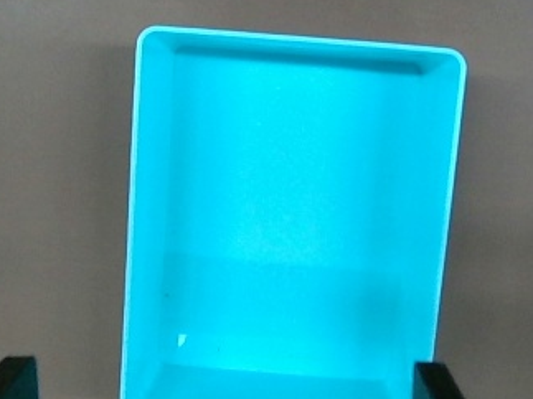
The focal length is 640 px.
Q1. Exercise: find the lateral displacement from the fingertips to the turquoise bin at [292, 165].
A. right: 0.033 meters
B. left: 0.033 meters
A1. A. right: 0.033 meters

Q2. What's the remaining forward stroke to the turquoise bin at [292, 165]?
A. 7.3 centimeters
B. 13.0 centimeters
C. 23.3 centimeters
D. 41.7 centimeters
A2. D. 41.7 centimeters

